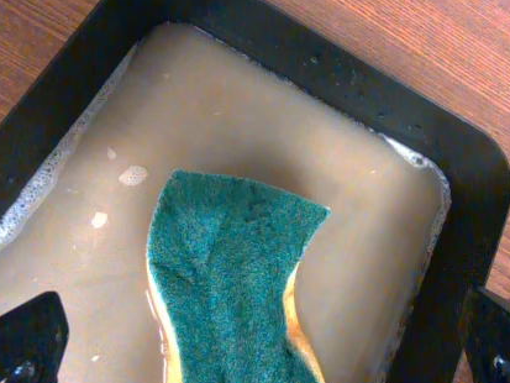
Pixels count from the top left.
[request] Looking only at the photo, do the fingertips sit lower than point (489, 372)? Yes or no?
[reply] no
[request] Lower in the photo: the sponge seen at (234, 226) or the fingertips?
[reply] the fingertips
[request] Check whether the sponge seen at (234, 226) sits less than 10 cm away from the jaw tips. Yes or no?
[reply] yes
